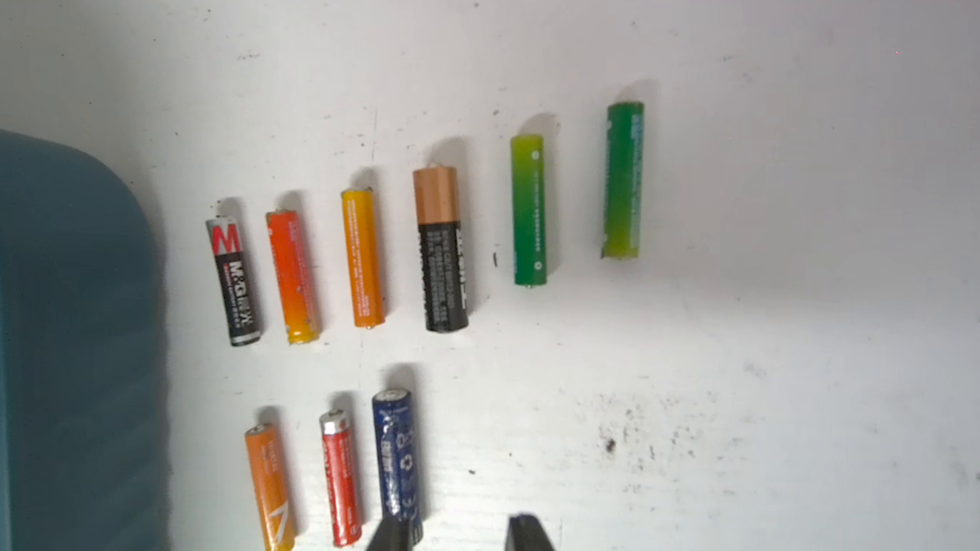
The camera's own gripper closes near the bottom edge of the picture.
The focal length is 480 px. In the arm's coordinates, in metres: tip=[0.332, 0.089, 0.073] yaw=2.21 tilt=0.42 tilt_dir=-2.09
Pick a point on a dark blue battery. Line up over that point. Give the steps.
Dark blue battery: pixel (391, 403)
Spot straight below the gripper: (483, 415)
Gap right in the image ≈ -0.029 m
Gap up in the image ≈ 0.006 m
Image right, in the arm's axes = (cos(yaw), sin(yaw)) = (cos(2.21), sin(2.21)) = (-0.597, 0.803)
Image up, in the arm's axes = (-sin(yaw), cos(yaw)) = (-0.803, -0.597)
Move = gap right × image right + gap up × image up = -0.029 × (-0.597, 0.803) + 0.006 × (-0.803, -0.597) = (0.012, -0.027) m
Goal = tip + move = (0.332, 0.089) + (0.012, -0.027) = (0.344, 0.062) m
Length of the move = √(0.012² + (-0.027)²) = 0.030 m
Already lined up (within 0.02 m)? 0.030 ≥ 0.02, so no
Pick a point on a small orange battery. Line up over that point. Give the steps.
Small orange battery: pixel (263, 439)
Spot straight below the gripper: (483, 415)
Gap right in the image ≈ -0.076 m
Gap up in the image ≈ -0.011 m
Image right, in the arm's axes = (cos(yaw), sin(yaw)) = (cos(2.21), sin(2.21)) = (-0.597, 0.803)
Image up, in the arm's axes = (-sin(yaw), cos(yaw)) = (-0.803, -0.597)
Move = gap right × image right + gap up × image up = -0.076 × (-0.597, 0.803) + (-0.011) × (-0.803, -0.597) = (0.054, -0.054) m
Goal = tip + move = (0.332, 0.089) + (0.054, -0.054) = (0.386, 0.035) m
Length of the move = √(0.054² + (-0.054)²) = 0.076 m
Already lined up (within 0.02 m)? 0.076 ≥ 0.02, so no
